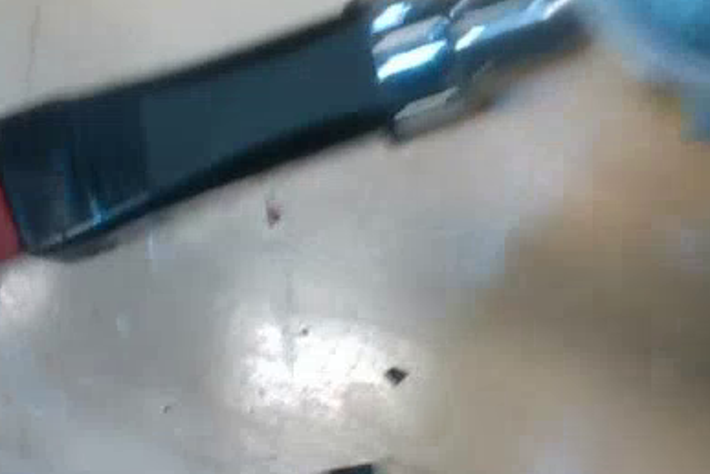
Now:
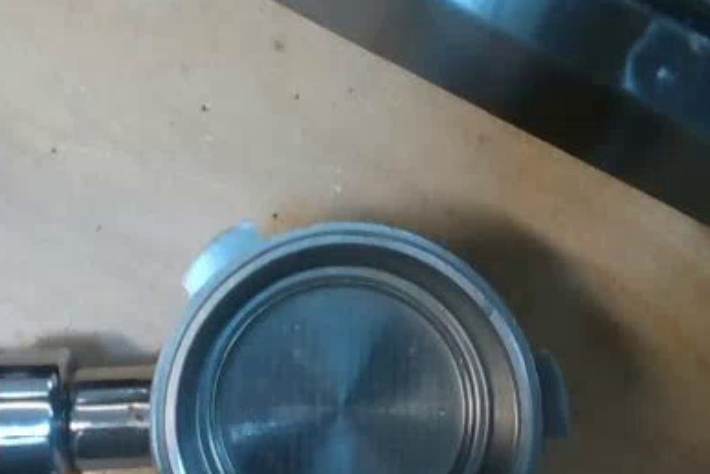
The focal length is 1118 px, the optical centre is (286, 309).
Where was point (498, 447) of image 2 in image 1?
out of view
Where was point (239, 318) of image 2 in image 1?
out of view
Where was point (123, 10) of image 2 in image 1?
out of view
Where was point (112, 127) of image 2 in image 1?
out of view
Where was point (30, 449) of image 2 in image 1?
[422, 71]
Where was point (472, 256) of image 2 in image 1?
out of view
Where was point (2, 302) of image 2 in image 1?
out of view
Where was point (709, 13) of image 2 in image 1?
out of view
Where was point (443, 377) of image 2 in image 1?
out of view
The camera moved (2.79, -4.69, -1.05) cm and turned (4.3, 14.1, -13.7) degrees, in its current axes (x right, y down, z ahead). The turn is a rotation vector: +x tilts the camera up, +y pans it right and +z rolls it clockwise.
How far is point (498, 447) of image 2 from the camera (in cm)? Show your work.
Same point in image 1: out of view, so can't triangulate
Depth ≈ 17.5 cm
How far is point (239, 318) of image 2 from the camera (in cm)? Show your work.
Same point in image 1: out of view, so can't triangulate
Depth ≈ 17.7 cm
